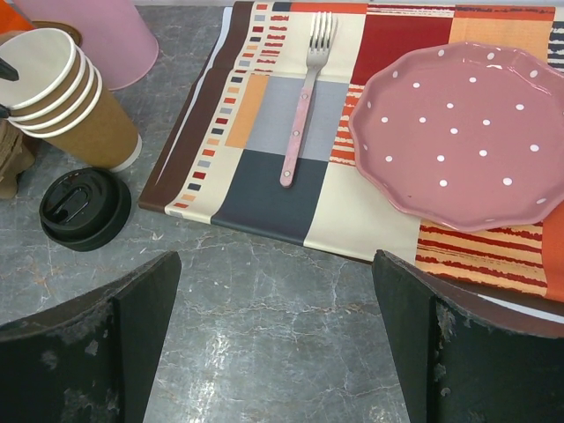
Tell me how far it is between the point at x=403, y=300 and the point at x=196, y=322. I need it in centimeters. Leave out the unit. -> 23.2
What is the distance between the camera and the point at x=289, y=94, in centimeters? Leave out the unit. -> 38.1
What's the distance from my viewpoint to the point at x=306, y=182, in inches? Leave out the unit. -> 13.1
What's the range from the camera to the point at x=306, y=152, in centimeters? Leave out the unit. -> 34.7
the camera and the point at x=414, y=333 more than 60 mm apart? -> yep
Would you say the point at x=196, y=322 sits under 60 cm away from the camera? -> yep
